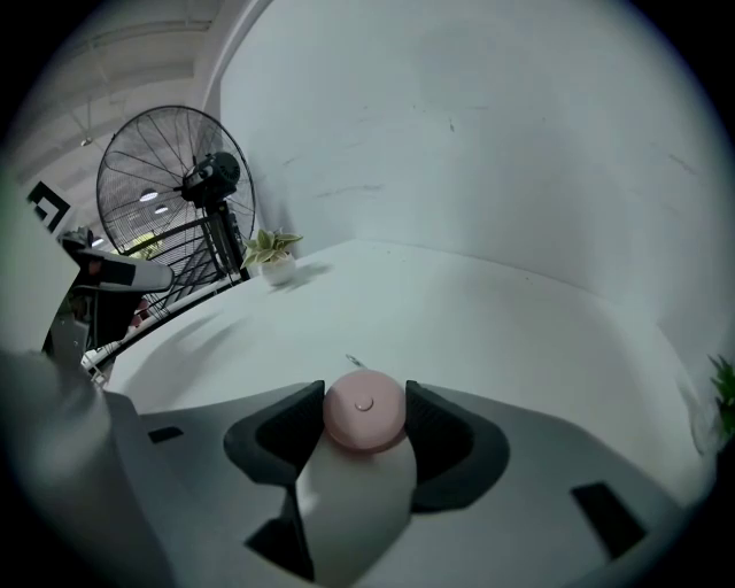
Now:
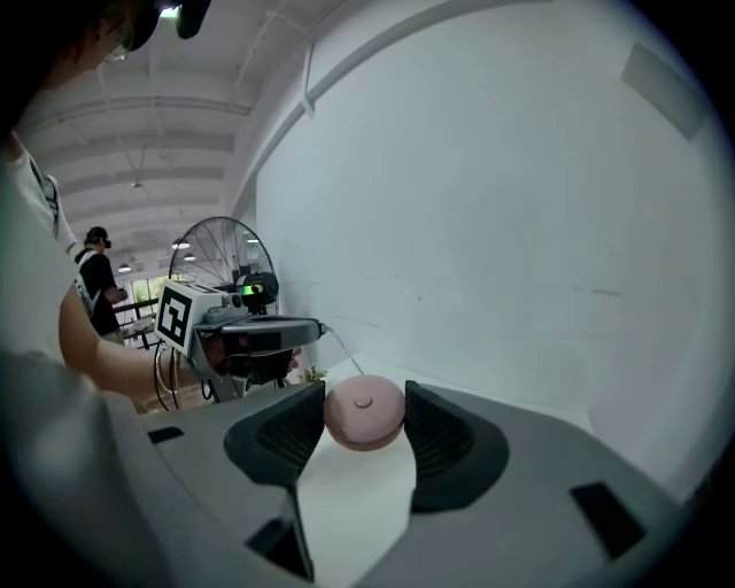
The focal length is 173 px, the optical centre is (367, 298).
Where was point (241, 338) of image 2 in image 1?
moved
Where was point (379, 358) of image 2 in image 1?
[384, 241]
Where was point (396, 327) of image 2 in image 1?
[413, 182]
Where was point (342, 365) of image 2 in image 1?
[330, 250]
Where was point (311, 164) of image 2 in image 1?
out of view
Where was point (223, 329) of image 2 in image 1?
moved
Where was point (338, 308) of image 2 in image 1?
[322, 183]
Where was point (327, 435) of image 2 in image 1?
[297, 339]
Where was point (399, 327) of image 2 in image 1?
[417, 181]
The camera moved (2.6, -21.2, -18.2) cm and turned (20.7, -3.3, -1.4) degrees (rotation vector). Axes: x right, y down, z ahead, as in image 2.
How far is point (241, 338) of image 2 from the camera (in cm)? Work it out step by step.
In image 1: it moved, so can't triangulate
Depth by eye ≈ 14.8 cm
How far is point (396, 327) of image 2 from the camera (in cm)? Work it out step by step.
In image 1: (413, 182)
Lens distortion: too large to triangulate
Depth by eye ≈ 56.0 cm
